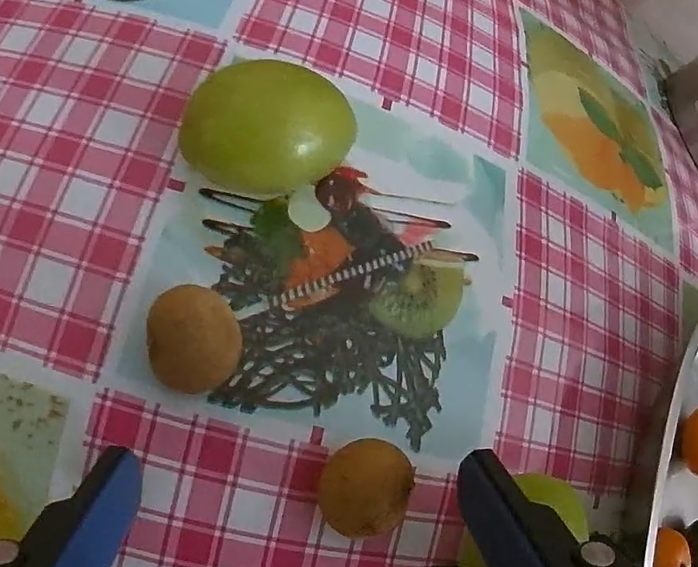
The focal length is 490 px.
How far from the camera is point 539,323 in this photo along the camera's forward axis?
17.4cm

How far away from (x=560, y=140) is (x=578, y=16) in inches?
5.64

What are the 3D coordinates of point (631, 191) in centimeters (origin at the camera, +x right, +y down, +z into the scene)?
(14.9, -5.0, 22.4)

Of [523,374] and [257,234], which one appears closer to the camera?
[257,234]

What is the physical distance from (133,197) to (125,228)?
0.40 inches

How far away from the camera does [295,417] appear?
0.132 m

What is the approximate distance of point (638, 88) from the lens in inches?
10.73

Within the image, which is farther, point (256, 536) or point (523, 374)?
point (523, 374)

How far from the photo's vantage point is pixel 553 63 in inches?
8.96

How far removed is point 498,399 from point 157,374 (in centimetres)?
11.0

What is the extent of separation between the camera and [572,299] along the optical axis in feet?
0.609

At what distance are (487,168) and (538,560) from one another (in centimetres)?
14.9

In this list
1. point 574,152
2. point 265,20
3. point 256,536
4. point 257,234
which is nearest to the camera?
point 256,536

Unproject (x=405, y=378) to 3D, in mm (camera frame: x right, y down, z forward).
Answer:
(18, 29, 148)

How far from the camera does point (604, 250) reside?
0.203m

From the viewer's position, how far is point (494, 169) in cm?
18.7

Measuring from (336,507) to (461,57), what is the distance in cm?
18.4

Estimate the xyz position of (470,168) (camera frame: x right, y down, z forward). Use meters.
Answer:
(0.047, -0.044, 0.182)

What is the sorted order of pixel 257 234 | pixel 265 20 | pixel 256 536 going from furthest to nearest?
1. pixel 265 20
2. pixel 257 234
3. pixel 256 536

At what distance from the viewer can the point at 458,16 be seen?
0.677ft

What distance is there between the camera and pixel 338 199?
0.157m

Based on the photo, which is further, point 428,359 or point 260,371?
point 428,359

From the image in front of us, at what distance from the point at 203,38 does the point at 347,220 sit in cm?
8.4
